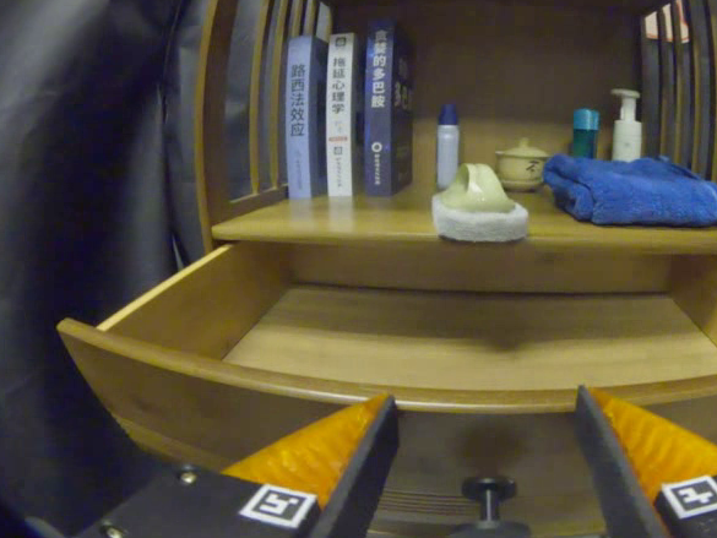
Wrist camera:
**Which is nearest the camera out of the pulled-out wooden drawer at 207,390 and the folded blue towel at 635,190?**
the pulled-out wooden drawer

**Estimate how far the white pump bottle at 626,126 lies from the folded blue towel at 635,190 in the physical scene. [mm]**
around 251 mm

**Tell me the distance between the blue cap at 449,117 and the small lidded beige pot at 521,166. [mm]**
around 131 mm

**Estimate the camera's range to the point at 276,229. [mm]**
around 368 mm

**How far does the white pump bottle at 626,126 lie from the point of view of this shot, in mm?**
around 451 mm

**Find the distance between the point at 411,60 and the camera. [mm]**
around 545 mm

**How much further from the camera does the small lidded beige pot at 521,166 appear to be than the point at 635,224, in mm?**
around 177 mm

